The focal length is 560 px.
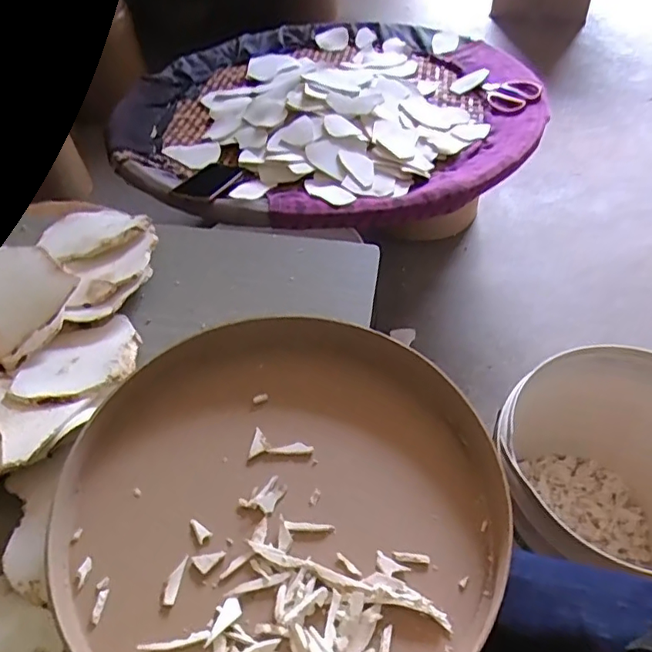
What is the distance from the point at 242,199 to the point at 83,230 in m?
0.367

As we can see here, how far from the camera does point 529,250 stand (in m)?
1.249

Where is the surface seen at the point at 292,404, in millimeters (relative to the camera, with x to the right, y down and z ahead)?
(-28, 66, 466)

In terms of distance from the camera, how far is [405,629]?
0.356m

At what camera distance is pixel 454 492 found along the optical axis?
0.421 meters

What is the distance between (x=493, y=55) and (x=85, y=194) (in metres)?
1.065

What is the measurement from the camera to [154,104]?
1239 mm

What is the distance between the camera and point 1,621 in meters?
0.362

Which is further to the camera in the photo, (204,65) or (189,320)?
(204,65)

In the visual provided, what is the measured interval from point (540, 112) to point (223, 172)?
615mm

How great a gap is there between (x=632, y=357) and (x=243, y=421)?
533 mm

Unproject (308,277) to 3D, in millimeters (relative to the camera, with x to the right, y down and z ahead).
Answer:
(-18, -51, 574)

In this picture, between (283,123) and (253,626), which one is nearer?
(253,626)

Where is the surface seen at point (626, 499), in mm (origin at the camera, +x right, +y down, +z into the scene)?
(460, 265, 851)

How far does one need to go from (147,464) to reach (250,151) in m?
0.749

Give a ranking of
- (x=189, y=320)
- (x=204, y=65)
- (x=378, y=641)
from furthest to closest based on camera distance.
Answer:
1. (x=204, y=65)
2. (x=189, y=320)
3. (x=378, y=641)

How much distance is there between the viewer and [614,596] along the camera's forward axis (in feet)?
1.248

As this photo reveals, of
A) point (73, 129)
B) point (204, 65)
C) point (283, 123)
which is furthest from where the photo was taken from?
point (73, 129)

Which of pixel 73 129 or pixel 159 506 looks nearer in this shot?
pixel 159 506

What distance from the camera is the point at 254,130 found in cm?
104.8

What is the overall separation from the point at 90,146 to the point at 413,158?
3.479ft

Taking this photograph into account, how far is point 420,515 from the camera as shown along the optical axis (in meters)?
0.411

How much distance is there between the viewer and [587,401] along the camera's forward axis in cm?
80.2
